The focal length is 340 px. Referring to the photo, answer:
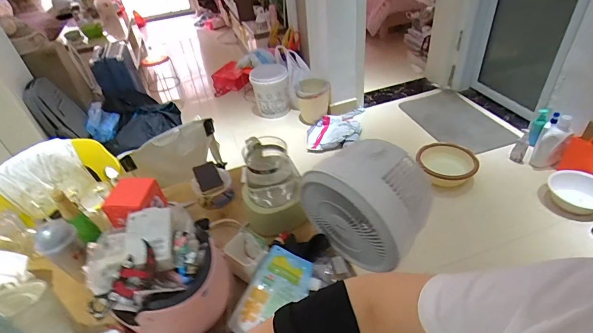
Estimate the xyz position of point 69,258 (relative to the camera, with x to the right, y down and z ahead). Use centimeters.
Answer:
(-55.3, 22.3, 83.1)

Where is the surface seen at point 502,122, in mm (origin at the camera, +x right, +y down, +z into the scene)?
(1524, -326, 2522)

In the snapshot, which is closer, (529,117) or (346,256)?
(346,256)

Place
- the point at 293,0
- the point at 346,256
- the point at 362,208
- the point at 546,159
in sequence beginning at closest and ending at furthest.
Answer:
the point at 362,208
the point at 346,256
the point at 546,159
the point at 293,0

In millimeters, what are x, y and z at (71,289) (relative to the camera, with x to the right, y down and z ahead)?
(-593, 324, 899)

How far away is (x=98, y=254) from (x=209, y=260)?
24.9cm

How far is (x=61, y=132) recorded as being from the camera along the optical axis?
2.079 metres

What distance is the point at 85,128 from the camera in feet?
7.380

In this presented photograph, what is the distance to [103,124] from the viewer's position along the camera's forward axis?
2.365m

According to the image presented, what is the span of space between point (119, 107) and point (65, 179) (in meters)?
1.084

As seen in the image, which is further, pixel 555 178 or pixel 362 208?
pixel 555 178

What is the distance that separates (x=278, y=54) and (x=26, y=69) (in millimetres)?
1700

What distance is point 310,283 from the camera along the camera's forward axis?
0.752 meters

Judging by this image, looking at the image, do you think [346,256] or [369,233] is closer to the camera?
[369,233]

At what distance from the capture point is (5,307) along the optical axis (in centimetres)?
65.3

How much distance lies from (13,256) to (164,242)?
477mm

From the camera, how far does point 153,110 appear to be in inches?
92.76

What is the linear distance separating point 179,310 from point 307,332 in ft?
1.170

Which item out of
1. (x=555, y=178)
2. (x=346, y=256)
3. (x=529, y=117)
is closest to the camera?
(x=346, y=256)

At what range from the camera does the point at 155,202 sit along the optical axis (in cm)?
88.9

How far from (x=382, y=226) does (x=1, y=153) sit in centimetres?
234.0

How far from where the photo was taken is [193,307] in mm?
639

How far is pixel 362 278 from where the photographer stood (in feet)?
1.295
